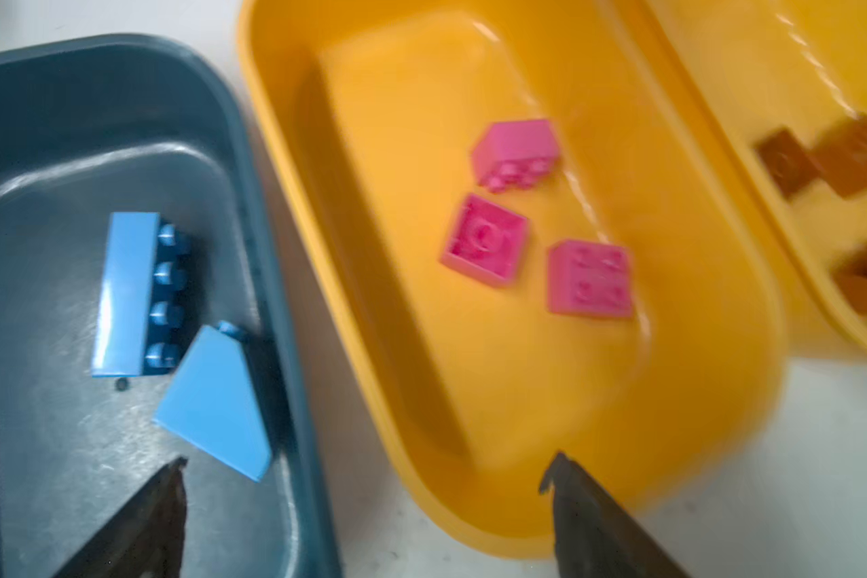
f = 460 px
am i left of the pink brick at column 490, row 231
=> yes
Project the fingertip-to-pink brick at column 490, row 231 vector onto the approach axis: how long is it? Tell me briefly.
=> About 5.3 inches, forward only.
